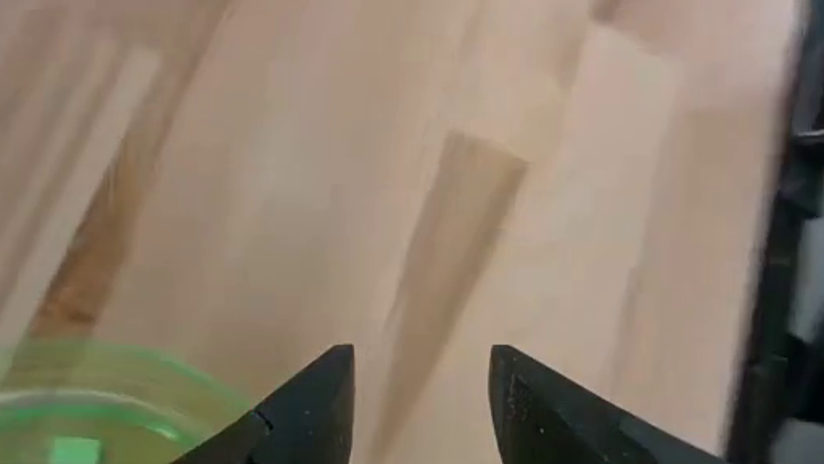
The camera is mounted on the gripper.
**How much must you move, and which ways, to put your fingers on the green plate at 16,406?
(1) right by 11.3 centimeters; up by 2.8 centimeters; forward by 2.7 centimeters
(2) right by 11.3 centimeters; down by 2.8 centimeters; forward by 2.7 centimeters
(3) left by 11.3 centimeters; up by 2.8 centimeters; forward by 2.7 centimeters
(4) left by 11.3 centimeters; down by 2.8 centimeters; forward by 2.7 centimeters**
(4) left by 11.3 centimeters; down by 2.8 centimeters; forward by 2.7 centimeters

